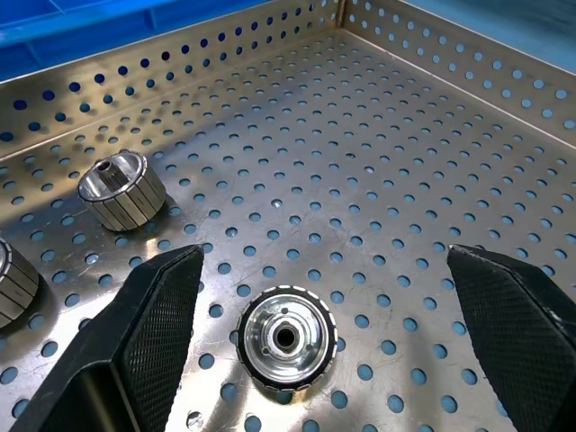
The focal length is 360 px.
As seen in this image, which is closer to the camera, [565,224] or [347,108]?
[565,224]

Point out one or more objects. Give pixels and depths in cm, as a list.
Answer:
- steel tray (431, 162): 22.1 cm
- metal rollers (285, 338): 12.7 cm

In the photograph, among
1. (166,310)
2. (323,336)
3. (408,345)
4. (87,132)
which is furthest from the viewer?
(87,132)

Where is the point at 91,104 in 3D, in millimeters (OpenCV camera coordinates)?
(-123, -73, 227)

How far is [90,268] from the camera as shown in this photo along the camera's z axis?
0.17 metres

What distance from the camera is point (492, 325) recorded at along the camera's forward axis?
0.08 m

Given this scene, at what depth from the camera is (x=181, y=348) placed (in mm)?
81

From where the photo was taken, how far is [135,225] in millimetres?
177

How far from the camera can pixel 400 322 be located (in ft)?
0.51

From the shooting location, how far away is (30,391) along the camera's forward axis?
132 mm

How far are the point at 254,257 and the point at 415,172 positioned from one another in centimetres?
11.3

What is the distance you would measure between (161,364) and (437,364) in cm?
12.1

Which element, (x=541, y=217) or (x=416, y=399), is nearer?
(x=416, y=399)

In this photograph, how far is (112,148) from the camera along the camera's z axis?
0.22 meters

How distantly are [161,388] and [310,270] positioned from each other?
110 millimetres

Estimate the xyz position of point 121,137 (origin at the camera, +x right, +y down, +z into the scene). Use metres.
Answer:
(-0.103, -0.052, 0.227)

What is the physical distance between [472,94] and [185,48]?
216 mm

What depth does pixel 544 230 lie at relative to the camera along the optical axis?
0.621 ft
